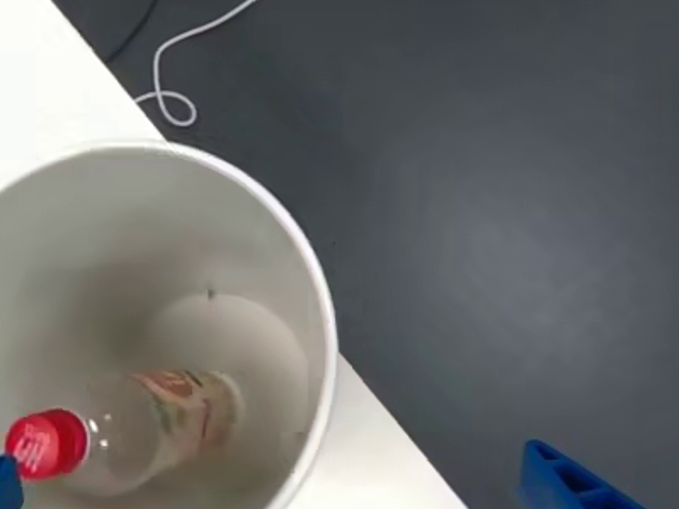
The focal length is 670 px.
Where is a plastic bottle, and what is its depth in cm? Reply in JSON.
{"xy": [114, 433], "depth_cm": 31.3}
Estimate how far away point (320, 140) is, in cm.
138.9
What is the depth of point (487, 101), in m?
1.370
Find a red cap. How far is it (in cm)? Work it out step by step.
Pixel: (51, 441)
Edge pixels: (39, 414), (54, 475)
Size in the image = sqrt((54 - 39)^2 + (475 - 414)^2) = 63 px
Real size ≈ 2.7 cm
Distance from the camera = focal length * real size / size in the image = 670 * 2.7 / 63 = 28.7 cm
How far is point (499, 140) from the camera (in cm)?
134.5
